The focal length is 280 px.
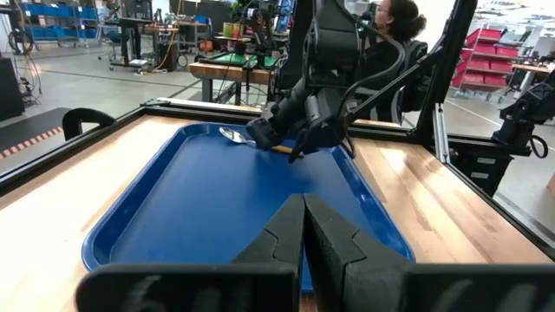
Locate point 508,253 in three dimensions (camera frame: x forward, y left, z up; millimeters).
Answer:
(362, -299, -124)

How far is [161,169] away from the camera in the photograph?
0.457 m

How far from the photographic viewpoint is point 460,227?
0.403m

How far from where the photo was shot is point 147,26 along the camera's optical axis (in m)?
4.715

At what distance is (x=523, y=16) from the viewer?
4443mm

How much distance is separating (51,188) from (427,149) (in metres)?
0.750

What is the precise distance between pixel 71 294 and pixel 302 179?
13.30 inches

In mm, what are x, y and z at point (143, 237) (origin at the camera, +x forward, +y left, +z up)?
(320, 156, -91)

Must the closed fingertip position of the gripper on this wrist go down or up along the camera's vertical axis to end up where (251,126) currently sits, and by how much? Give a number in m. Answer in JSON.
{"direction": "up", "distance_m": 0.075}

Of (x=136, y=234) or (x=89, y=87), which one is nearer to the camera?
(x=136, y=234)

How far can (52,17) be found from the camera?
4510 millimetres

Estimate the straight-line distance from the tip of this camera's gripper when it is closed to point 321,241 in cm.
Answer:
3.3

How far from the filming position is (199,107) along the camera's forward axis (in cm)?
76.5

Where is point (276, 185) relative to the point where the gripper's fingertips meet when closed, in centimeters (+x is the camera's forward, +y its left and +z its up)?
(34.8, 1.5, -2.6)

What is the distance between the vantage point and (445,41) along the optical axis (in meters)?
0.626

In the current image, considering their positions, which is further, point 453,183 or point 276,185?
point 453,183

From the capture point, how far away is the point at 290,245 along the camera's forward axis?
2.56 inches

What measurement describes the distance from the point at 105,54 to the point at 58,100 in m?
2.631

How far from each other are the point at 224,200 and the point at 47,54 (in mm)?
6513

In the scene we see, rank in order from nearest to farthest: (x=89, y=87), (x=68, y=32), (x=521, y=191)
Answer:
(x=521, y=191), (x=89, y=87), (x=68, y=32)

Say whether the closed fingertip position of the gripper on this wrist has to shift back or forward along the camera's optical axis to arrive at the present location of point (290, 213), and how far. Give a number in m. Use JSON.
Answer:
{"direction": "back", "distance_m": 0.024}

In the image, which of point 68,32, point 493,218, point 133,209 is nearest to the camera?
point 133,209

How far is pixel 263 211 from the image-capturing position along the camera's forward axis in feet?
1.283

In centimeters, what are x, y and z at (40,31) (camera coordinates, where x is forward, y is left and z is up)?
(446.1, 384.0, 203.5)

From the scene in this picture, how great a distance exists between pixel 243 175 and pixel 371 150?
1.067ft

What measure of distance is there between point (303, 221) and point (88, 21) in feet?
20.134

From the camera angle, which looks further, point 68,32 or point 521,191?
point 68,32
